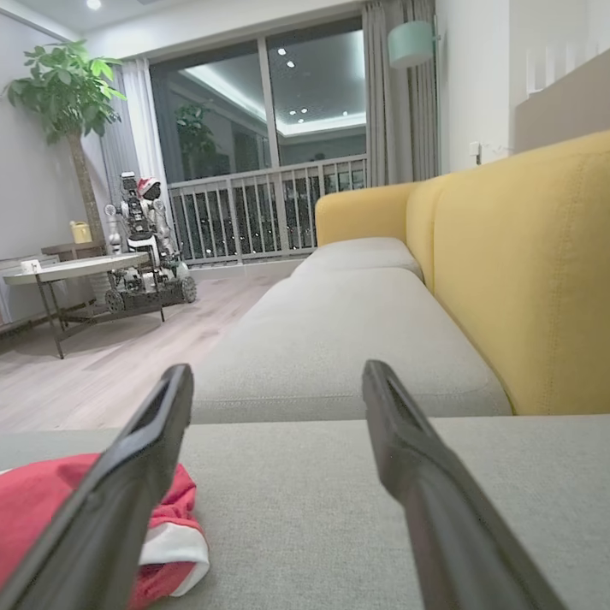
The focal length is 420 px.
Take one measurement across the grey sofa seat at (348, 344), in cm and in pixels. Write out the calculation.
Real size ≈ 50.6 cm
Endpoints: (213, 348), (467, 341)
Size in pixels = √((467 − 213)² + (348 − 341)²) = 254 px
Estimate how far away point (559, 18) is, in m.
1.47
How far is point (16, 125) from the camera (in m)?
3.06
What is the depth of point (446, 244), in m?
1.28
